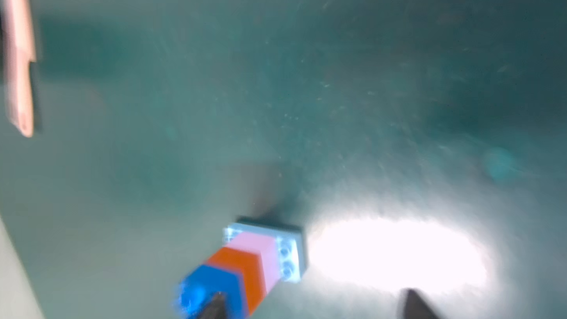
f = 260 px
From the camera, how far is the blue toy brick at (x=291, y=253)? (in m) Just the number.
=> 0.197
